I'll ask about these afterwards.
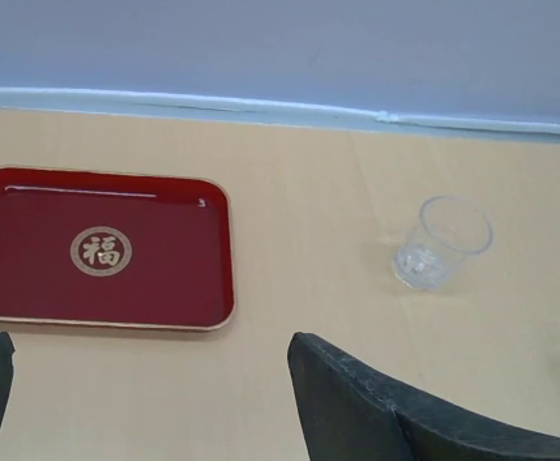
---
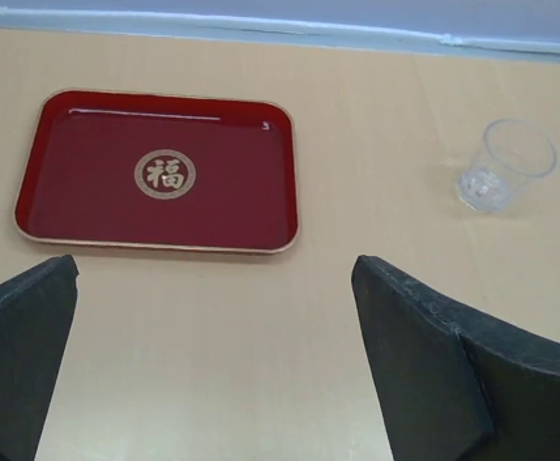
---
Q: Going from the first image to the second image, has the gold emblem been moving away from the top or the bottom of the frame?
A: the bottom
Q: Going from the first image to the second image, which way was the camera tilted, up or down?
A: down
